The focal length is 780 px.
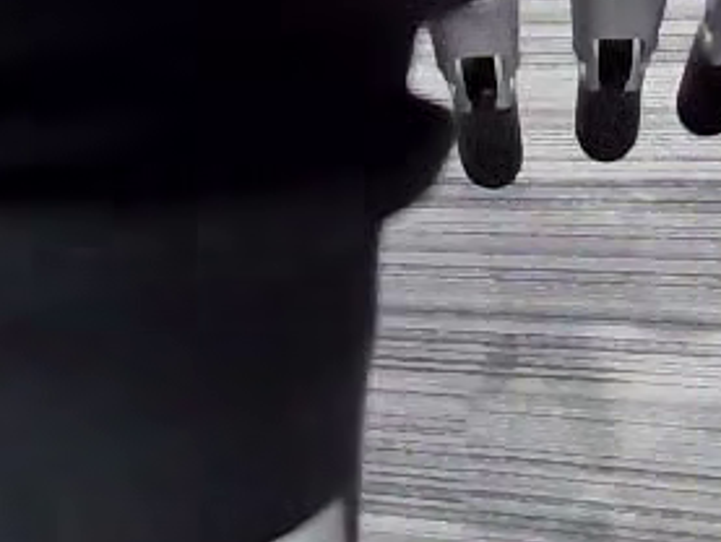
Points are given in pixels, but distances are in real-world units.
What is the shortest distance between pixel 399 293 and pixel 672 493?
0.283 meters

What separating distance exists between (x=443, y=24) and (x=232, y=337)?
0.076m

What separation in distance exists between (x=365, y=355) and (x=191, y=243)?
2.3 cm

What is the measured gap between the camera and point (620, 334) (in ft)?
1.960

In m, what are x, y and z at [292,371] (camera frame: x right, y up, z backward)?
(-0.005, -0.008, -0.063)

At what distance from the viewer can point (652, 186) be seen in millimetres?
599

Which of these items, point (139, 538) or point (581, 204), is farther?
point (581, 204)

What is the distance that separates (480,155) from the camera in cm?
15.8

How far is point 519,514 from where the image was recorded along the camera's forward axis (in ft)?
2.032

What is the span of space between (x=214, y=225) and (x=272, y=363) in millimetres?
12

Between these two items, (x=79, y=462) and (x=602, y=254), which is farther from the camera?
(x=602, y=254)

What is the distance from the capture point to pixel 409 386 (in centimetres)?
67.5

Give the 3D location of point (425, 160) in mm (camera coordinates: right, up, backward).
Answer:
(6, 9, -67)

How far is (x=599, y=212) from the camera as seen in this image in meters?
0.615

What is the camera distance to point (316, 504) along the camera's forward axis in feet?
0.224

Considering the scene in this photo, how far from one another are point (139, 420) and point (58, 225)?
0.015 m

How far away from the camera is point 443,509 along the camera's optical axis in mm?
650

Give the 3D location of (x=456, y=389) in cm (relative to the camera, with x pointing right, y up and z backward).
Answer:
(8.1, -10.0, -65.5)

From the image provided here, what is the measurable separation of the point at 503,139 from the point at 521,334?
0.492 meters

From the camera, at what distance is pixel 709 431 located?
1.831 feet

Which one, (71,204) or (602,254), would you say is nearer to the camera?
(71,204)
